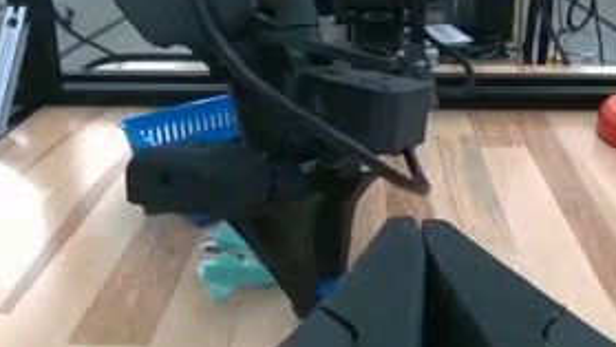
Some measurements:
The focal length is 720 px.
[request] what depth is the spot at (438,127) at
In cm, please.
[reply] about 69.8 cm
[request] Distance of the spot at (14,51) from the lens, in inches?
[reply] about 28.6 in
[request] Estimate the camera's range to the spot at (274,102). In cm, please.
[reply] about 35.0 cm
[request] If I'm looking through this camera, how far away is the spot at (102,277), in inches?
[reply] about 18.3 in
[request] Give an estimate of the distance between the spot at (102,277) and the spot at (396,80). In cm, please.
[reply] about 22.8 cm
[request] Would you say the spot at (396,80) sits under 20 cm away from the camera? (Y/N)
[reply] N
